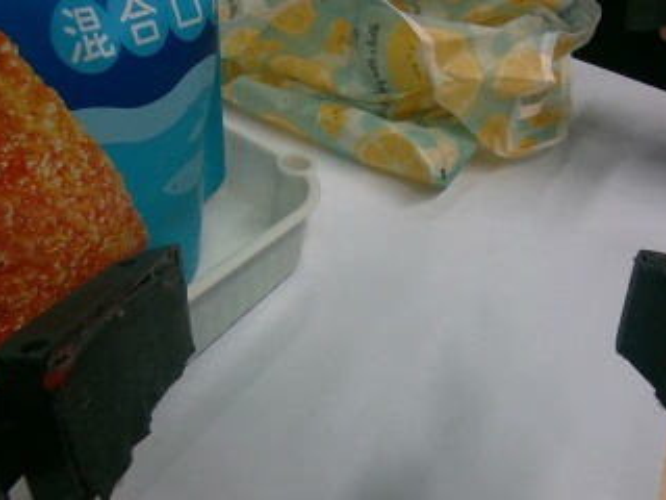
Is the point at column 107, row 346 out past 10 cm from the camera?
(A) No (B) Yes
A
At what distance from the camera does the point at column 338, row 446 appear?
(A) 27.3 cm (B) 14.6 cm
B
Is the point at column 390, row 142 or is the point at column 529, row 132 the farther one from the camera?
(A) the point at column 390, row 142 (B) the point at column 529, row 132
B
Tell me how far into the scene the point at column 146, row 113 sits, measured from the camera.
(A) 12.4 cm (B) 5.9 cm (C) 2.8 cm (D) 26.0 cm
A
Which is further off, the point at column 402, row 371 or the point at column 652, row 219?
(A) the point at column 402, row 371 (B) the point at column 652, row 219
B
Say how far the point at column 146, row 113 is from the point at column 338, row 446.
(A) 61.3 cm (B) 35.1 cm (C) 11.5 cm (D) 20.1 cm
C
